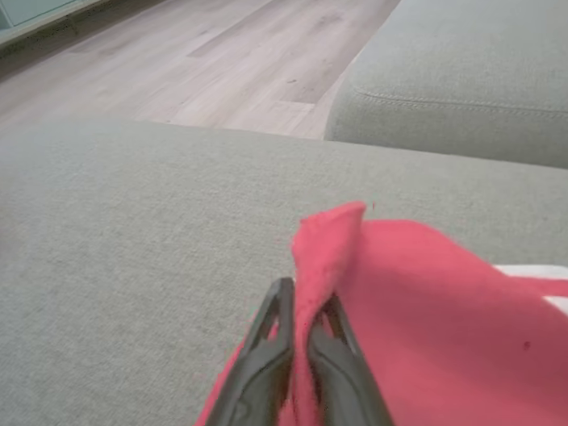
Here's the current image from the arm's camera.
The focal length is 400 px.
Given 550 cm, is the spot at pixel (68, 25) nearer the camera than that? yes
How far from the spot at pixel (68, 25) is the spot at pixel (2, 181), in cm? It's about 260.1 cm.
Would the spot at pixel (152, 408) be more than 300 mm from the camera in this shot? no
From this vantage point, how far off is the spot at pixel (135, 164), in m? Looks like 0.374 m.
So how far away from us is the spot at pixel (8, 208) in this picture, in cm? The depth is 34.4 cm.
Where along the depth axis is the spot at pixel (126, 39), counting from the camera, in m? Its depth is about 2.140 m.
